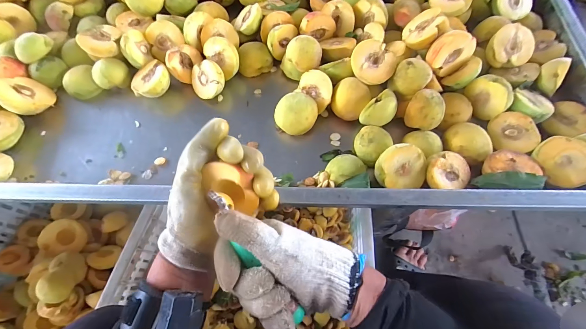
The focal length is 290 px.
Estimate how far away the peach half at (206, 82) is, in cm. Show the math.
Endpoints: (207, 59), (207, 99)
Actual size ≈ 6.6 cm
Size in pixels = 99 - 59 = 40 px
Depth = focal length · actual size / size in pixels = 290 · 6.6 / 40 = 47.9 cm
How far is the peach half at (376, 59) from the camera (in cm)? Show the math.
Endpoints: (350, 62), (397, 62)
Actual size ≈ 7.0 cm
Size in pixels = 397 - 350 = 47 px
Depth = focal length · actual size / size in pixels = 290 · 7.0 / 47 = 43.2 cm
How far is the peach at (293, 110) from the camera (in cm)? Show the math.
Endpoints: (296, 89), (296, 135)
Actual size ≈ 6.9 cm
Size in pixels = 135 - 89 = 46 px
Depth = focal length · actual size / size in pixels = 290 · 6.9 / 46 = 43.5 cm
